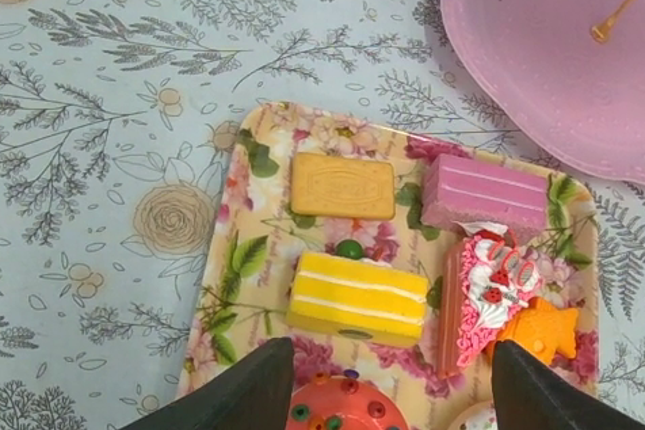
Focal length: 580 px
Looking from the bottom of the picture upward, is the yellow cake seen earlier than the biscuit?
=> yes
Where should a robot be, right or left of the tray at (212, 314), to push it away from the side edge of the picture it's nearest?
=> left
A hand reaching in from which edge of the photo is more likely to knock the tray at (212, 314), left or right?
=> left
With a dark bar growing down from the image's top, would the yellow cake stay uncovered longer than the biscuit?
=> yes
